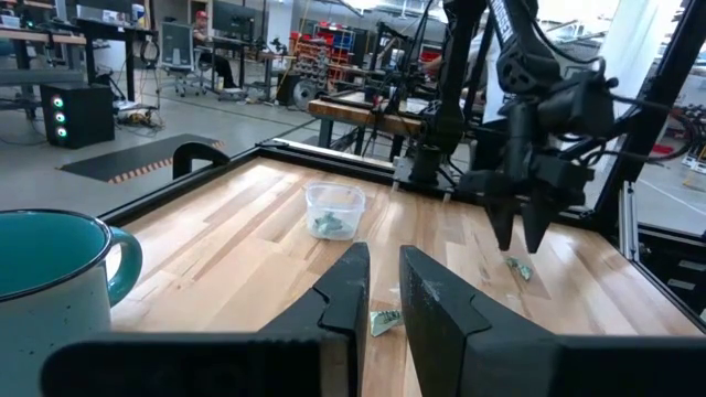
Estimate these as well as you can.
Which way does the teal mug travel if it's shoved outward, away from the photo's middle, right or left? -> left
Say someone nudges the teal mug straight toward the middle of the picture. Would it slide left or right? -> right
